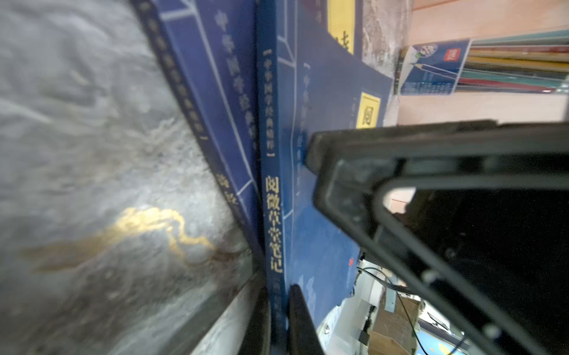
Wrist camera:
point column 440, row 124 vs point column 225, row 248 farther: Point column 225, row 248
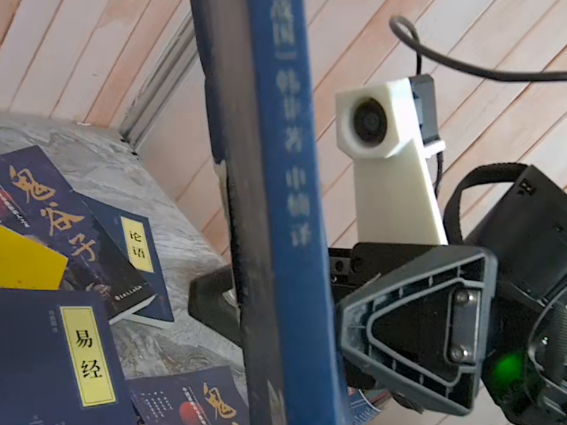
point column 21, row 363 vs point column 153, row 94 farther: Point column 153, row 94
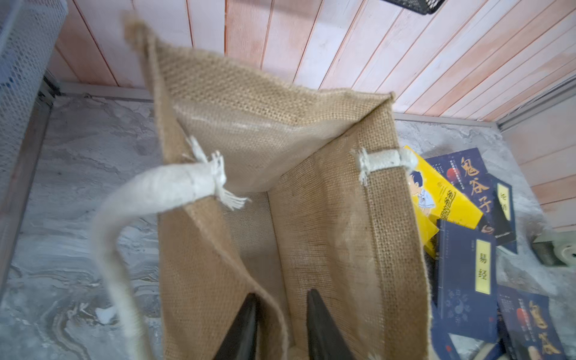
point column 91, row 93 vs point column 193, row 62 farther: Point column 91, row 93
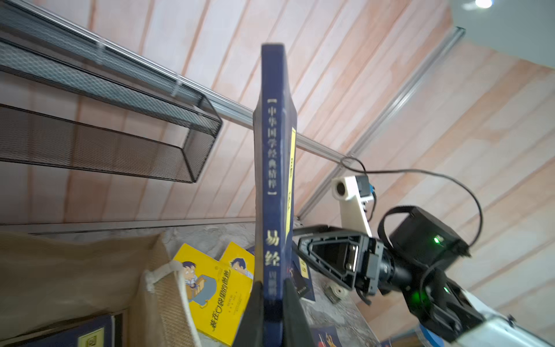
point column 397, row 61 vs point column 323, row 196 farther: Point column 323, row 196
